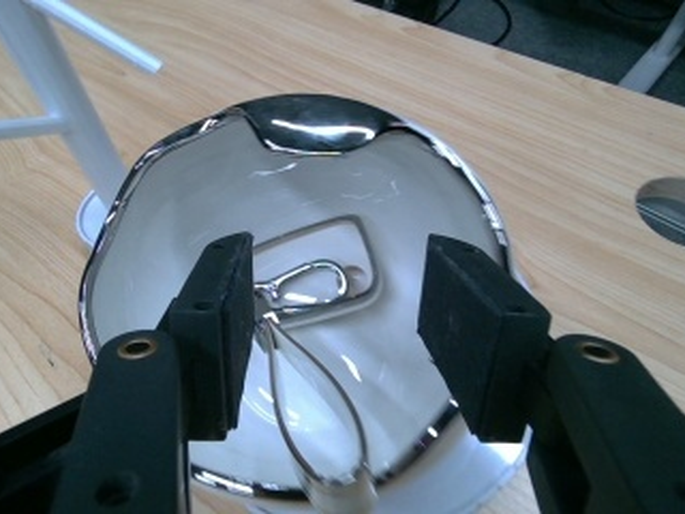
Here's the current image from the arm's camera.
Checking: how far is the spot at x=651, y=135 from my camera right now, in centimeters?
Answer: 29.6 centimeters.
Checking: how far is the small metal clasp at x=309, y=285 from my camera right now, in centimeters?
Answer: 19.0 centimeters.
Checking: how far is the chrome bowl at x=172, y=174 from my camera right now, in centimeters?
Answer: 15.9 centimeters.
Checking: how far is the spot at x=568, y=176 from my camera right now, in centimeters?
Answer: 27.9 centimeters.
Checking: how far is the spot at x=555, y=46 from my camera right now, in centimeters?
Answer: 140.3 centimeters.
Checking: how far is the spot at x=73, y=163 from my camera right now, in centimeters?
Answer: 29.6 centimeters.
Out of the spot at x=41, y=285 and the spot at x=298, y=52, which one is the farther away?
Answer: The spot at x=298, y=52 is the farther one.
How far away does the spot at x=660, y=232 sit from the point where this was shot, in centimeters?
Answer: Maybe 26.4 centimeters.
